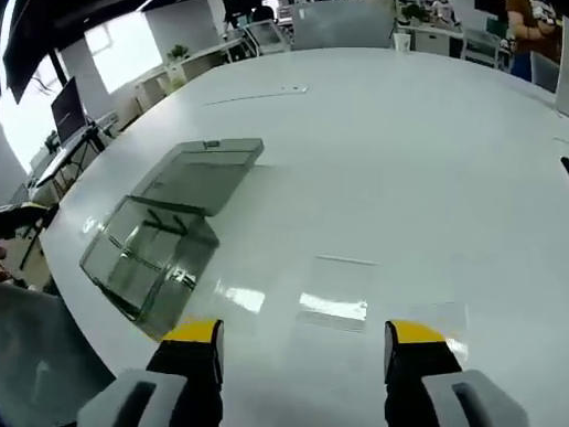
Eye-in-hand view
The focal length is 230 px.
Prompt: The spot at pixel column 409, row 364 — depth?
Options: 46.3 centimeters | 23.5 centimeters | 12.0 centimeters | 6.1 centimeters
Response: 6.1 centimeters

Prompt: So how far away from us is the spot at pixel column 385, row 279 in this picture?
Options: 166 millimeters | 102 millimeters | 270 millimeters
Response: 166 millimeters

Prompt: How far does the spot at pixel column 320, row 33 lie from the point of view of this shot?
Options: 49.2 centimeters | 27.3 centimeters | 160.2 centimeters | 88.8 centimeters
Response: 88.8 centimeters

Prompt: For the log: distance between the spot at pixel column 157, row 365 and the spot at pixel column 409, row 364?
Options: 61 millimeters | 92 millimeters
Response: 92 millimeters

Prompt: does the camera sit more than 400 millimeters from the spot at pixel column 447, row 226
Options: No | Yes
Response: No

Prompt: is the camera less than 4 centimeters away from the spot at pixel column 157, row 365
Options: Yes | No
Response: No

